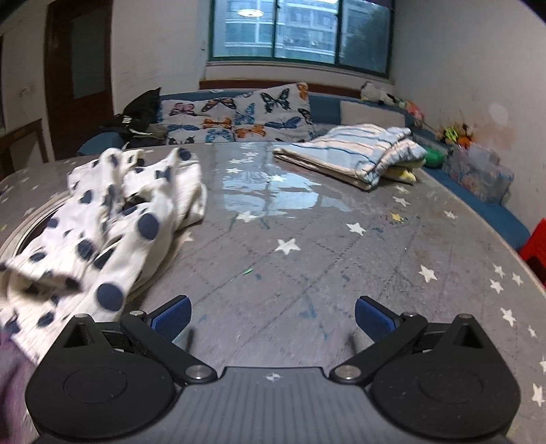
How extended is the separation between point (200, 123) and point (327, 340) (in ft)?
5.960

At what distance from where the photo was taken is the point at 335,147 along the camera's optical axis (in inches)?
15.94

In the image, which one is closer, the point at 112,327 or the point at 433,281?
the point at 112,327

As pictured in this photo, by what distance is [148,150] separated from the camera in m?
0.503

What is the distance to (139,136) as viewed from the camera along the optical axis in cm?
134.7

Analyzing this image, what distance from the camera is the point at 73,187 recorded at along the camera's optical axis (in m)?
0.322

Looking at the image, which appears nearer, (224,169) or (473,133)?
(224,169)

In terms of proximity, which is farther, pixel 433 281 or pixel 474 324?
pixel 433 281

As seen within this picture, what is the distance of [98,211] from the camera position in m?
0.200

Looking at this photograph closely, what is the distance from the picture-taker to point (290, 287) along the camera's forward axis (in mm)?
203

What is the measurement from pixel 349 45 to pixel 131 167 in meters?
2.953

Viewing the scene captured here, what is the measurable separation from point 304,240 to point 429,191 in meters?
0.304

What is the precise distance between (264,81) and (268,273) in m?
2.324

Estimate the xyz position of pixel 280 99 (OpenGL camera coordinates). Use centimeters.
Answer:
(5.4, 101.2, -168.2)

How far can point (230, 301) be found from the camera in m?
0.189

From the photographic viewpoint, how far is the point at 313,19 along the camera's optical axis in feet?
6.574

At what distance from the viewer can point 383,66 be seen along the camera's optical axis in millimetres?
2318

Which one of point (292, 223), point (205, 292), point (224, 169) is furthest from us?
point (224, 169)

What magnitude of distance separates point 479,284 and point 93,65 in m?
2.954

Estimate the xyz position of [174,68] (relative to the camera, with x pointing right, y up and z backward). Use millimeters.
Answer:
(-813, 1394, -1657)

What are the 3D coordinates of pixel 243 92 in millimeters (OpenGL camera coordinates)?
(-225, 1103, -1710)

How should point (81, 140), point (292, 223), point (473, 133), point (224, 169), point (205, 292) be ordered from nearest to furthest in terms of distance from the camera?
point (205, 292) → point (292, 223) → point (224, 169) → point (473, 133) → point (81, 140)

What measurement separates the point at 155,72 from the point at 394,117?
2.033 m
